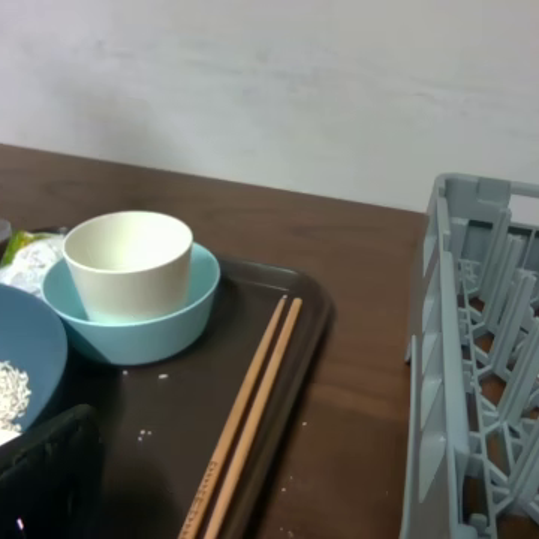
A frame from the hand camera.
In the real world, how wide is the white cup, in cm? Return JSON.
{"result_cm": 6.5}

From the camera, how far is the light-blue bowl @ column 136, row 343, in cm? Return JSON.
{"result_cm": 30.4}

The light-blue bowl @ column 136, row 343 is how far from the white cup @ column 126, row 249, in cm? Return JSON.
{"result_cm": 6.8}

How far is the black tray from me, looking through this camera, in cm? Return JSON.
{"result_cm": 30.6}

